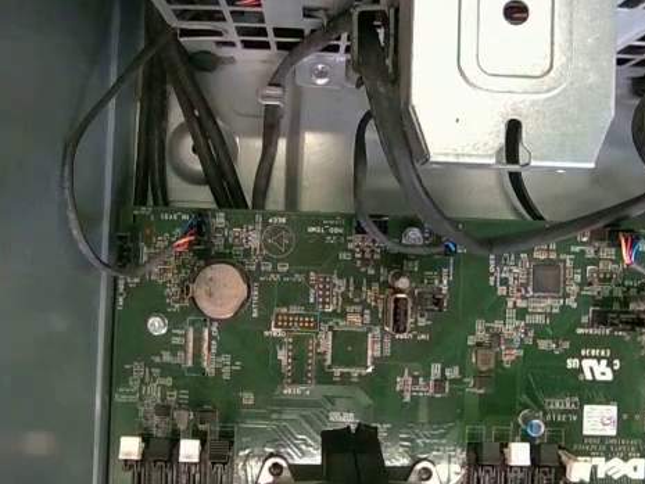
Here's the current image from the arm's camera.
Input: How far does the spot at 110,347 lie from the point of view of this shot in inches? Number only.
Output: 8
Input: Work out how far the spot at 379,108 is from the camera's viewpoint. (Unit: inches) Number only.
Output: 5
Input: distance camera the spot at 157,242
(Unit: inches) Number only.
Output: 8
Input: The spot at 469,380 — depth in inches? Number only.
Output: 8
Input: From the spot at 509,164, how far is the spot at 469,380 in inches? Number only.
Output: 4
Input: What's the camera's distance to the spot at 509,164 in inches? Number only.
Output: 5
